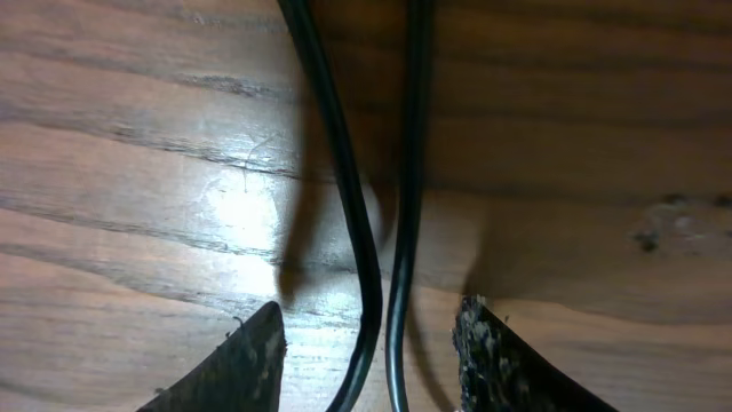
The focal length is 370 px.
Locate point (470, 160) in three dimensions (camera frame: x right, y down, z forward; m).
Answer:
(0.023, -0.009, 0.080)

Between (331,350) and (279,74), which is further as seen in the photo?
(331,350)

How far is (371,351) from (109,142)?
82 mm

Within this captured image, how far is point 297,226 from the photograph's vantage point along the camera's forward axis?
0.089 meters

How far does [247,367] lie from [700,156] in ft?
0.343

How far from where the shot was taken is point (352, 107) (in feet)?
0.245

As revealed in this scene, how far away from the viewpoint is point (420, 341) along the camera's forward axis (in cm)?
10.8

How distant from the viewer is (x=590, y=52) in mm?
68

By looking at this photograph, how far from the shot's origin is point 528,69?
7.0 cm

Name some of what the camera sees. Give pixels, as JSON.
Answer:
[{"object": "cables", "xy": [414, 115]}]

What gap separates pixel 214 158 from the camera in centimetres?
8.1

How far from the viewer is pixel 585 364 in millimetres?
111

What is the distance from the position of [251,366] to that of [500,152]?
0.229ft

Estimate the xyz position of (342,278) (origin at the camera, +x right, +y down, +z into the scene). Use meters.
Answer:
(-0.005, 0.019, 0.097)

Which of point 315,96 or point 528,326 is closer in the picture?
point 315,96

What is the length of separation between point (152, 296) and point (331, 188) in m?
0.062

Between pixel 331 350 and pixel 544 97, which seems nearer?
pixel 544 97

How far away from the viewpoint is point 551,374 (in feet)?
0.203
